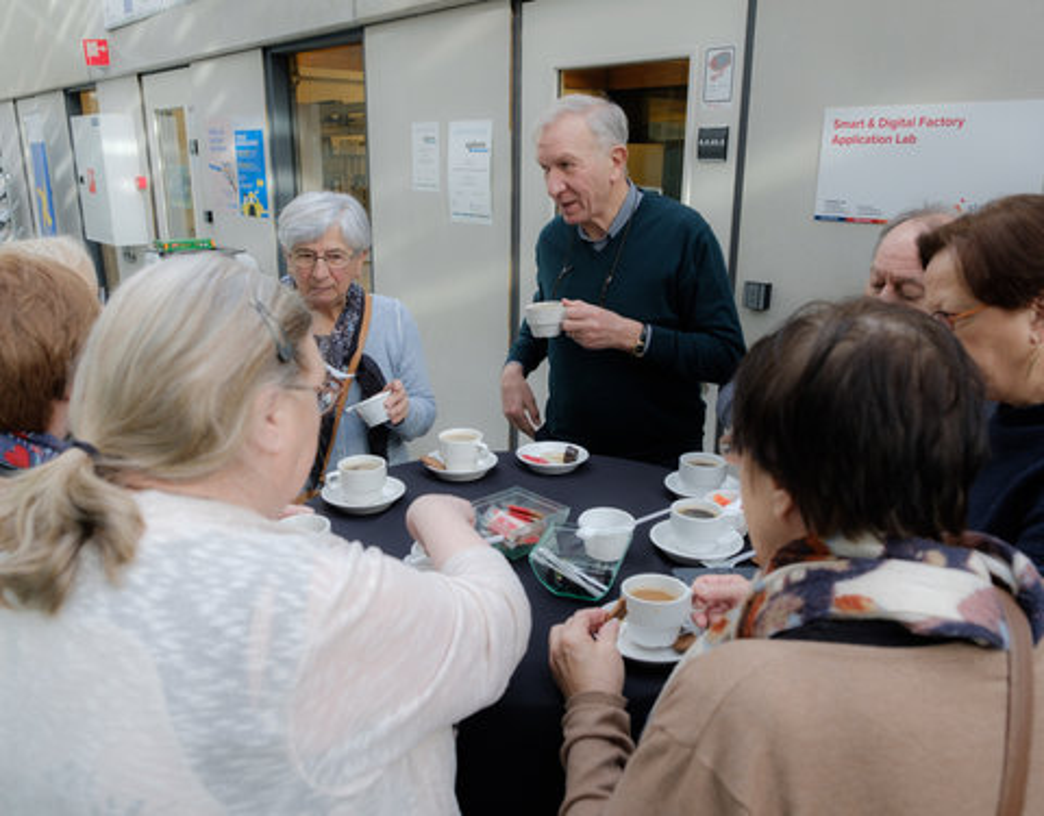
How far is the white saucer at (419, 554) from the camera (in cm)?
136.7
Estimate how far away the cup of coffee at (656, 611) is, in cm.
116.2
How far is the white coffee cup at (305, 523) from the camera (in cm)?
148.3
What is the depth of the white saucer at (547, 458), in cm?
190.6
